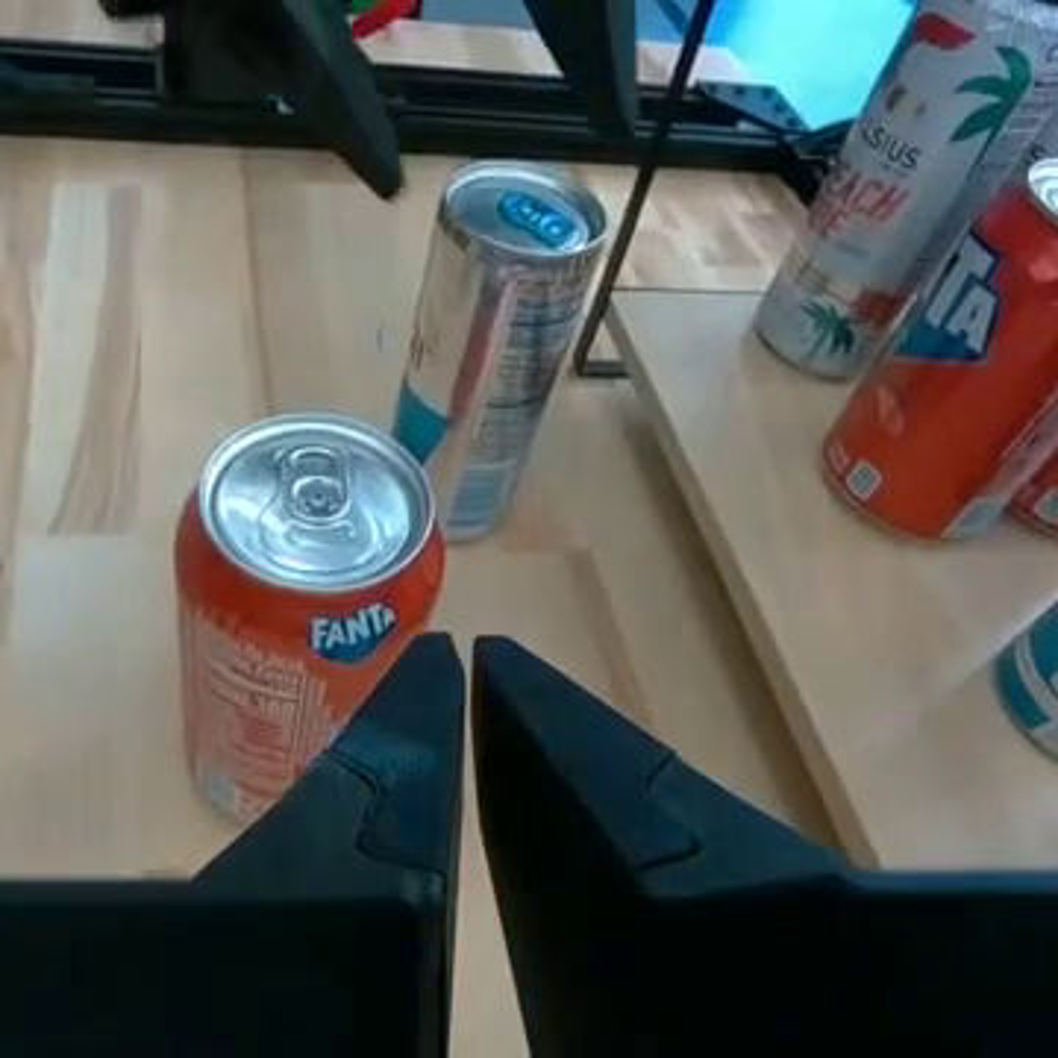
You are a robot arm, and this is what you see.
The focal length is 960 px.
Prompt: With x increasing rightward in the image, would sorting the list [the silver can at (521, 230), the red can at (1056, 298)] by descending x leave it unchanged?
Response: no

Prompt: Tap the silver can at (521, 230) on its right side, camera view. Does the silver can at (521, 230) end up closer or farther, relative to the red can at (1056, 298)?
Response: farther

